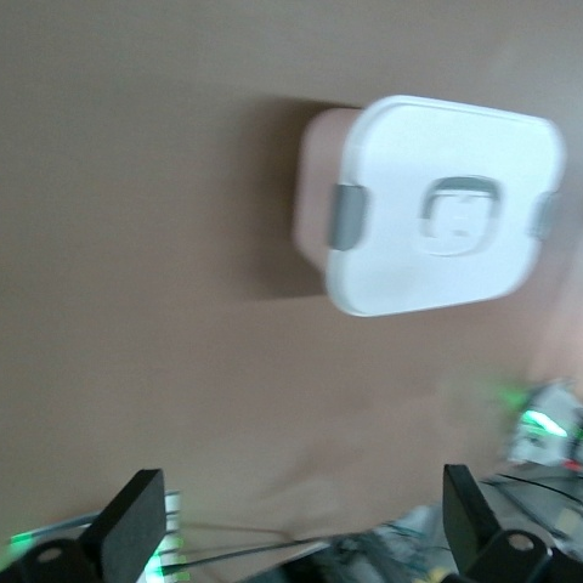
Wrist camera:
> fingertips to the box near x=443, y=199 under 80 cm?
yes
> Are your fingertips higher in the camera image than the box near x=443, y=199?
no
